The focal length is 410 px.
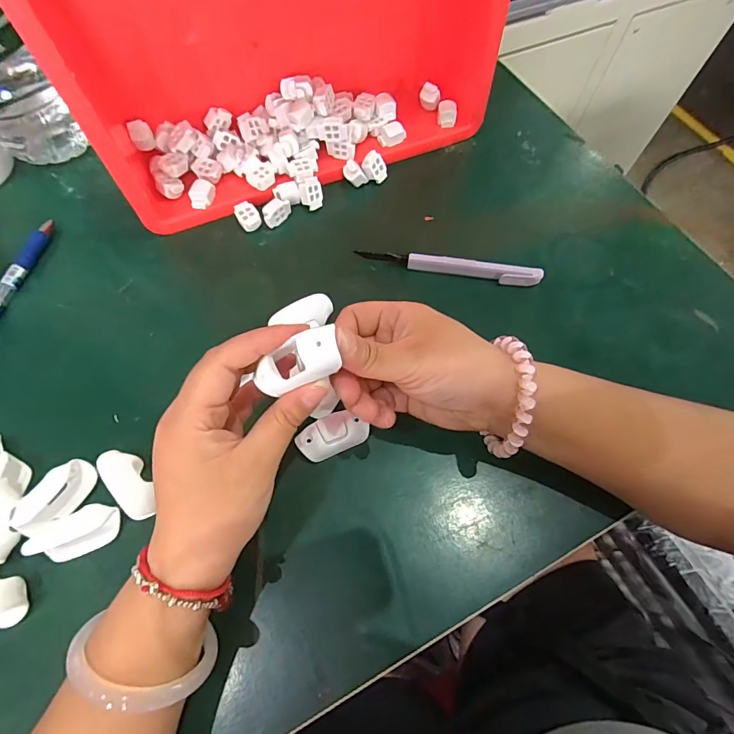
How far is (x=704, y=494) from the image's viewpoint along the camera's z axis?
0.746 feet

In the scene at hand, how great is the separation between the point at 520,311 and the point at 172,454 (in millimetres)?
284

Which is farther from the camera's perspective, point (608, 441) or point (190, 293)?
point (190, 293)

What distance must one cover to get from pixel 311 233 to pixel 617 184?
29.5 centimetres

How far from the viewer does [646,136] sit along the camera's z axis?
3.639 ft

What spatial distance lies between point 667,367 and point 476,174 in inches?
9.78

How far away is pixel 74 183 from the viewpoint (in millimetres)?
420

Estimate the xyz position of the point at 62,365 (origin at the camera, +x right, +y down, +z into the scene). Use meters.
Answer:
(-0.244, -0.001, 0.332)

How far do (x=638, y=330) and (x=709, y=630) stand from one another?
30.2 cm

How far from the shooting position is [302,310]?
0.320 meters

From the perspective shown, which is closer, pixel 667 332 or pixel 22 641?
pixel 22 641

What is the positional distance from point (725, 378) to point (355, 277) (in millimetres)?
306

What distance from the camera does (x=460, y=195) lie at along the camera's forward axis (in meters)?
0.406

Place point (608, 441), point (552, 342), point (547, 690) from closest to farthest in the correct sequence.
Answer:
point (608, 441) < point (552, 342) < point (547, 690)

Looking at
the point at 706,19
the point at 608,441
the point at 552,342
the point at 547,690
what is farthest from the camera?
the point at 706,19

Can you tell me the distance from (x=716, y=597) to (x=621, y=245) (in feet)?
1.113

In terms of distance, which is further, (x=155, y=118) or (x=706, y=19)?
(x=706, y=19)

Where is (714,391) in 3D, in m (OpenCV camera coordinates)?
(0.271, 0.019, 0.323)

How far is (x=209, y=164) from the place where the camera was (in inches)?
14.97

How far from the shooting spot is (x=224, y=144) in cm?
38.5

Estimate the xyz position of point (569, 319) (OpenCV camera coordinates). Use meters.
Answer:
(0.168, -0.039, 0.343)

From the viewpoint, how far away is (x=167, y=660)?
19.4 centimetres

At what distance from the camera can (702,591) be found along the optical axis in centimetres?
38.9
